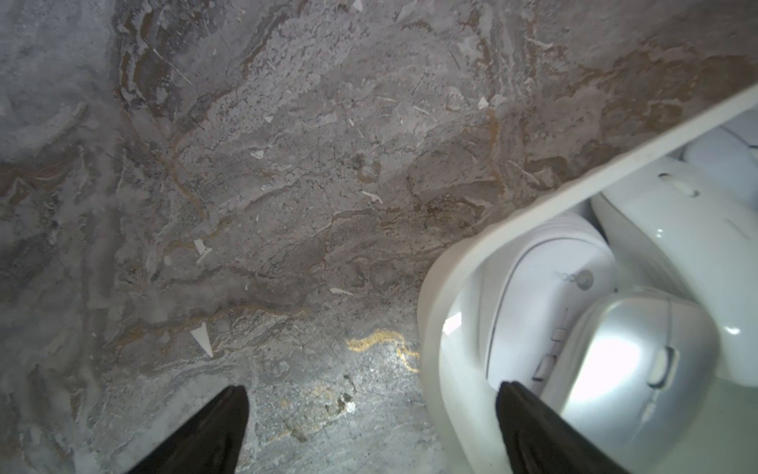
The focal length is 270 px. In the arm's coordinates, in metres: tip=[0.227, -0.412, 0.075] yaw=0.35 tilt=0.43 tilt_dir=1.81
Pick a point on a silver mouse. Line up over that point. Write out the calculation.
Silver mouse: at (639, 348)
Going straight down, the gripper lands at: (367, 331)
Gap right in the image ≈ 0.110 m
Gap up in the image ≈ 0.009 m (measured parallel to the ground, though from here the point appears below the landing spot)
Image right, in the arm's axes = (cos(yaw), sin(yaw)) = (cos(0.35), sin(0.35)) = (0.939, 0.343)
Image up, in the arm's axes = (-sin(yaw), cos(yaw)) = (-0.343, 0.939)
Move = gap right × image right + gap up × image up = 0.110 × (0.939, 0.343) + 0.009 × (-0.343, 0.939) = (0.100, 0.046) m
Target = tip + move = (0.227, -0.412) + (0.100, 0.046) = (0.327, -0.366) m
Distance to move = √(0.100² + 0.046²) = 0.110 m
Already lined up (within 0.02 m)? 0.110 ≥ 0.02, so no
